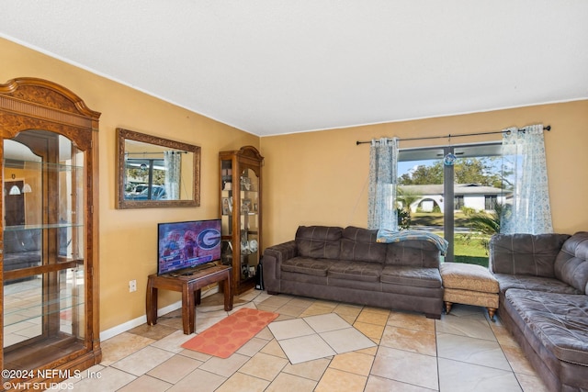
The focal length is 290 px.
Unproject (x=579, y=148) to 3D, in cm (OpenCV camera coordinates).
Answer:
(331, -55, 332)

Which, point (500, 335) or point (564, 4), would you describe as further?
point (500, 335)

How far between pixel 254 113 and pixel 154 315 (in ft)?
8.73

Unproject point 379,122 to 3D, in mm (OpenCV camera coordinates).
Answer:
(1267, -1084, 4223)

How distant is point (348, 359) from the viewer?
2.33m

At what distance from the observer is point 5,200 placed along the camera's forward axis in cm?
187

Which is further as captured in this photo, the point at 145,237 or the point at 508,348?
the point at 145,237

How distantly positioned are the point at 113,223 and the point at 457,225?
4170 mm

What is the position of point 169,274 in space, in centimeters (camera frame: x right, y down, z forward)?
(-129, 82, 298)

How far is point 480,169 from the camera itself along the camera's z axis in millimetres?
3859

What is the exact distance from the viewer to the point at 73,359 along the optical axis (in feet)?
7.01

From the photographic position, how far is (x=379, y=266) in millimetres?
3613

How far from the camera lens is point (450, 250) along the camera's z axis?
3920mm

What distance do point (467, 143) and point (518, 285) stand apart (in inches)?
73.1

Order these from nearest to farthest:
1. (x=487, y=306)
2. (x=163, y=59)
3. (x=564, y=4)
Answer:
(x=564, y=4) → (x=163, y=59) → (x=487, y=306)

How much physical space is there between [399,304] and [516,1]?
283 cm

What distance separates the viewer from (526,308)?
2.31 meters

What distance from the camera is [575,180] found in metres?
3.33

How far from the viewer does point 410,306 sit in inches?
125

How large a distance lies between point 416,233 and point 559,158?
6.03 ft

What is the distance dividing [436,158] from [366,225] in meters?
1.38

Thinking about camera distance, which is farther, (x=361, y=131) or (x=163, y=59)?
(x=361, y=131)

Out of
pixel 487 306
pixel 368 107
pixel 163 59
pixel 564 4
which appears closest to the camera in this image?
pixel 564 4
